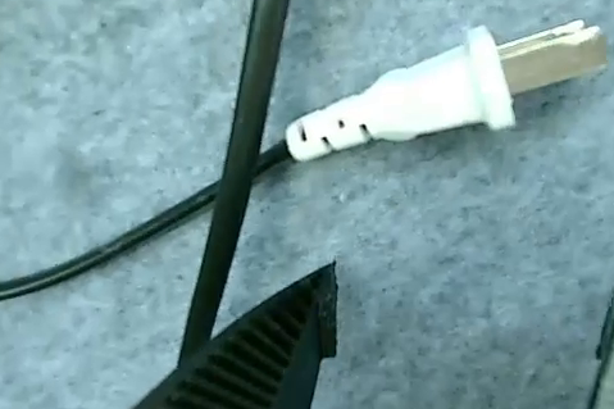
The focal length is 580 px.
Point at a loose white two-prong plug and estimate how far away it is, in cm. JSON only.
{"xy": [449, 94], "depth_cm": 8.9}
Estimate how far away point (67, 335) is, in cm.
13.5
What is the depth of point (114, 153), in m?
0.113
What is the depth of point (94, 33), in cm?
10.2
